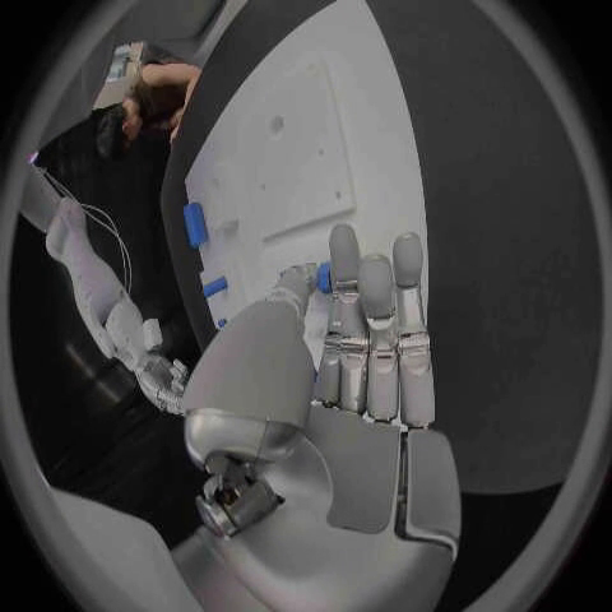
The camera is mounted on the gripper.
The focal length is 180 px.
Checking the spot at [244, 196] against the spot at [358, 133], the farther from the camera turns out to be the spot at [244, 196].
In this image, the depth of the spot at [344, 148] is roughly 106 mm.
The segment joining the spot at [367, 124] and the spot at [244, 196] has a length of 149 mm.
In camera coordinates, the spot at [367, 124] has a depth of 93 mm.
